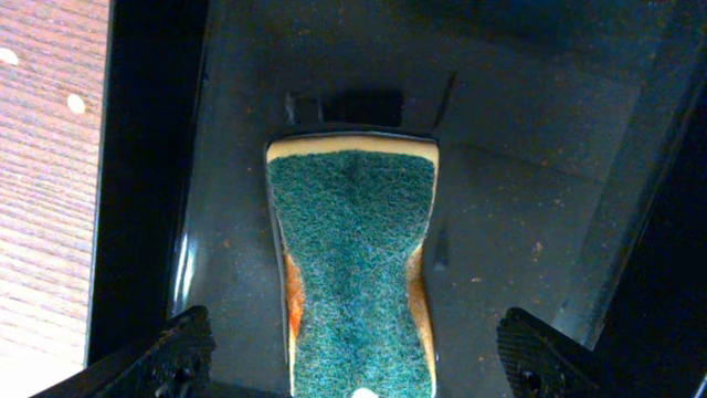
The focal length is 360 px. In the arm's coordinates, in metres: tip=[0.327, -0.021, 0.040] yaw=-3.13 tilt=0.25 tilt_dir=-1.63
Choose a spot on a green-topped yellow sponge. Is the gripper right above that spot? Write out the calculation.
Green-topped yellow sponge: pixel (354, 265)
Spot straight below the gripper: (352, 295)
Error right in the image ≈ 0.000 m
Error up in the image ≈ 0.010 m
Image right, in the arm's axes = (cos(yaw), sin(yaw)) = (cos(-3.13), sin(-3.13)) = (-1.000, -0.012)
Image up, in the arm's axes = (-sin(yaw), cos(yaw)) = (0.012, -1.000)
Move = error right × image right + error up × image up = 0.000 × (-1.000, -0.012) + 0.010 × (0.012, -1.000) = (0.000, -0.010) m
New position = tip + move = (0.327, -0.021) + (0.000, -0.010) = (0.327, -0.031) m
Length of the move = √(0.000² + (-0.010)²) = 0.010 m
Lined up (within 0.02 m)? 0.010 < 0.02, so yes
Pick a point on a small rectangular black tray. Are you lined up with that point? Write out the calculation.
Small rectangular black tray: pixel (530, 199)
Spot straight below the gripper: (352, 295)
Error right in the image ≈ 0.069 m
Error up in the image ≈ 0.024 m
Image right, in the arm's axes = (cos(yaw), sin(yaw)) = (cos(-3.13), sin(-3.13)) = (-1.000, -0.012)
Image up, in the arm's axes = (-sin(yaw), cos(yaw)) = (0.012, -1.000)
Move = error right × image right + error up × image up = 0.069 × (-1.000, -0.012) + 0.024 × (0.012, -1.000) = (-0.069, -0.025) m
New position = tip + move = (0.327, -0.021) + (-0.069, -0.025) = (0.258, -0.046) m
Length of the move = √((-0.069)² + (-0.025)²) = 0.073 m
Lined up (within 0.02 m)? 0.073 ≥ 0.02, so no
